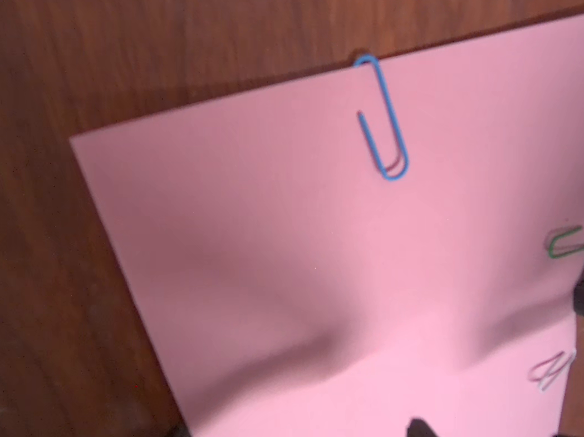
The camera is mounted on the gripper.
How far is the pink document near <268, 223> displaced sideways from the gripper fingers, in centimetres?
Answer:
Left by 0.8 cm
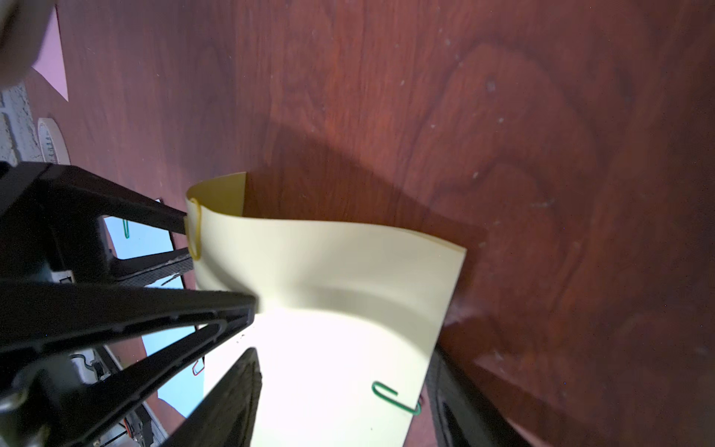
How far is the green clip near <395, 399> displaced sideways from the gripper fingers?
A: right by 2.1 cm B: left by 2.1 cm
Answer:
A: right by 2.1 cm
